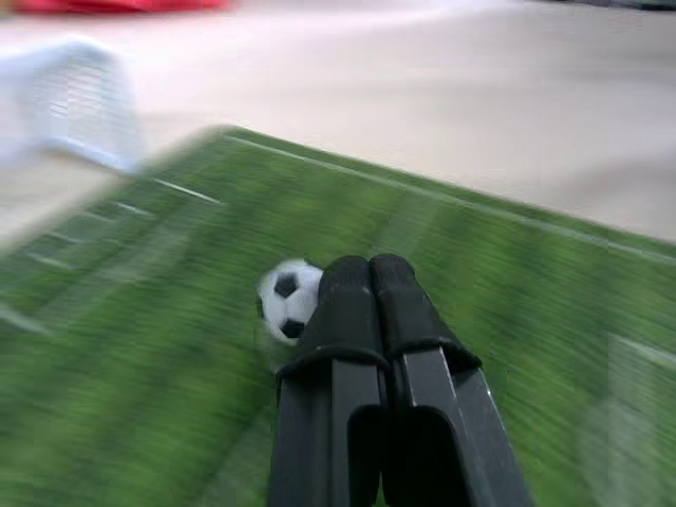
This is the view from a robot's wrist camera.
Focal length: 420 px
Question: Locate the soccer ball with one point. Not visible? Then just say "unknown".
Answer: [287, 298]

